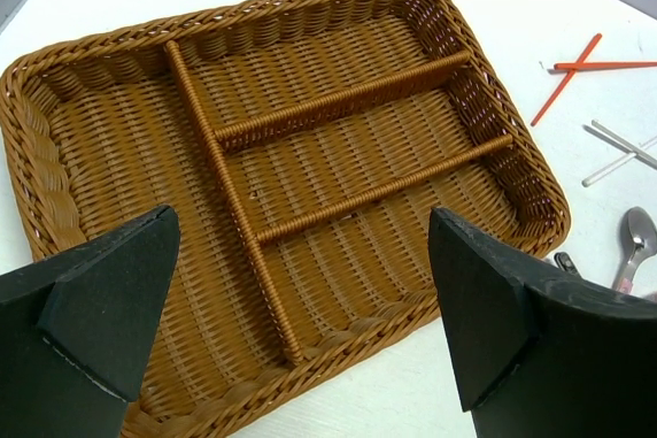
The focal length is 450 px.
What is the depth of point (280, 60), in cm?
43.2
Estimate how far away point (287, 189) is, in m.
0.393
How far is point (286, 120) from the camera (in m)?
0.369
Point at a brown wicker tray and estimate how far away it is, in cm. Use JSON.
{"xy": [301, 122], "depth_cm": 38.9}
